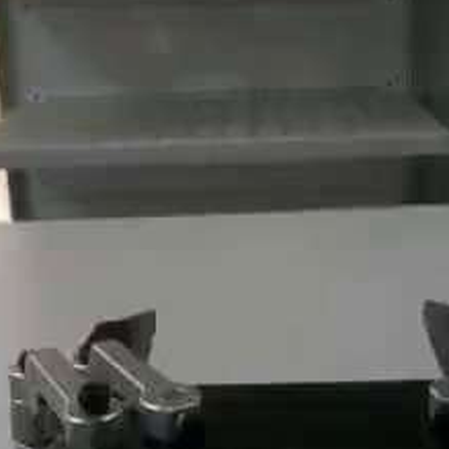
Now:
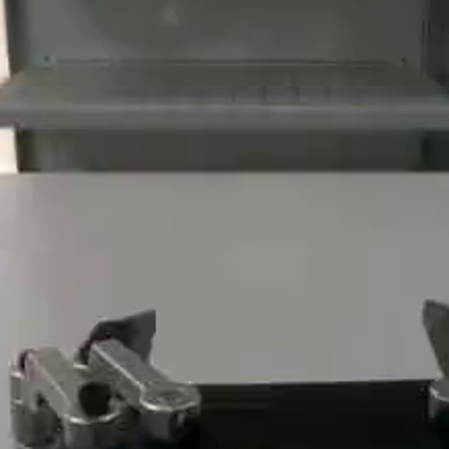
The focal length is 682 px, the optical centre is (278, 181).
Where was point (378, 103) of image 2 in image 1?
[365, 130]
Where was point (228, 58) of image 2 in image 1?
[216, 90]
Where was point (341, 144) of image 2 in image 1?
[331, 171]
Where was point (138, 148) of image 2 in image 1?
[130, 182]
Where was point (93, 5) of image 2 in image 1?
[81, 43]
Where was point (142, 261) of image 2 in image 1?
[135, 304]
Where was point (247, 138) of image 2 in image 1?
[237, 168]
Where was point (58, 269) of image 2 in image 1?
[53, 315]
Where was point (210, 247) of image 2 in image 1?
[201, 286]
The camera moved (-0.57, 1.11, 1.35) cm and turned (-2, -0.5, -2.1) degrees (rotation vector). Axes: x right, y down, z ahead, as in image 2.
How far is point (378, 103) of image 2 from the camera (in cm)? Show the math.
Match in image 1: (365, 130)
Lens distortion: small
Corrected for the turn = (365, 130) rotated by (2, 0.5, 2.1) degrees = (374, 109)
Shift in y = 109 − 103 = 6 px, too small to triangulate
Depth by eye ≈ 122.1 cm
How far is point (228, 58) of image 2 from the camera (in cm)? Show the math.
Match in image 1: (216, 90)
Lens distortion: small
Corrected for the turn = (216, 90) rotated by (2, 0.5, 2.1) degrees = (226, 64)
Shift in y = 64 − 58 = 6 px, too small to triangulate
Depth by eye ≈ 152.3 cm
